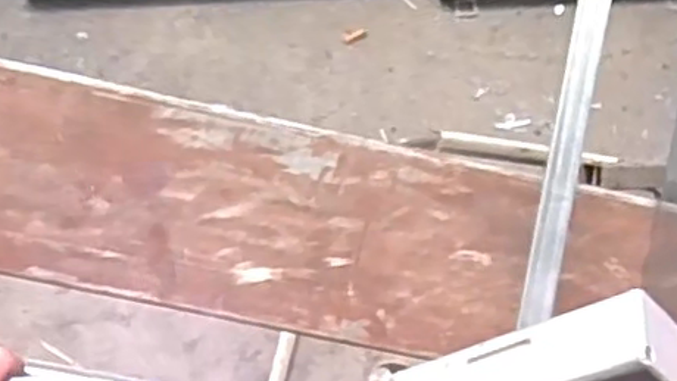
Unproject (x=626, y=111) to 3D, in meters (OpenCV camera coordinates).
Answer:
(0.444, -0.122, 1.316)

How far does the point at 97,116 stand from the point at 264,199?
0.424 feet

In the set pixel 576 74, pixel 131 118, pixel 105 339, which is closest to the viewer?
pixel 576 74

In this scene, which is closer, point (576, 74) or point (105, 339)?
point (576, 74)

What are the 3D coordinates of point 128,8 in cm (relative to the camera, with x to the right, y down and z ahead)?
(-30.9, -26.8, 124.6)

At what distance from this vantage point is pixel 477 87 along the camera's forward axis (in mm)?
1304

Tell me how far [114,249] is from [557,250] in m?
0.303

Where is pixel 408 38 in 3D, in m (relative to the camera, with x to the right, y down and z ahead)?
(0.105, -0.230, 1.294)

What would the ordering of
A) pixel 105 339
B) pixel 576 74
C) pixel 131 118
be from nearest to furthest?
pixel 576 74, pixel 131 118, pixel 105 339

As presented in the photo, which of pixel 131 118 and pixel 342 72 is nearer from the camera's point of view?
pixel 131 118

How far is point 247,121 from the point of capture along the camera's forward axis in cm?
60.2

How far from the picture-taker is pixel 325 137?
606 mm

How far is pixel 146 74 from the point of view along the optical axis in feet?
4.107

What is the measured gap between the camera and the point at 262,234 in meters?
0.603

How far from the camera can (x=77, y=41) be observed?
1.252 meters

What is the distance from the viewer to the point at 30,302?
122.3 cm

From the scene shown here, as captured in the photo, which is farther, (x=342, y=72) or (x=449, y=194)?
(x=342, y=72)

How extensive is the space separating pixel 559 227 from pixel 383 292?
0.141 metres

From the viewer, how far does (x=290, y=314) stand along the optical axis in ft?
1.971

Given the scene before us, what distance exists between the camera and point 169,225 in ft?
1.941

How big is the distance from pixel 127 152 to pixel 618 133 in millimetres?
934

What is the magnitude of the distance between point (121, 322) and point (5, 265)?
2.219 feet

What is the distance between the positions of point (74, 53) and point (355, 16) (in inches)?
16.67
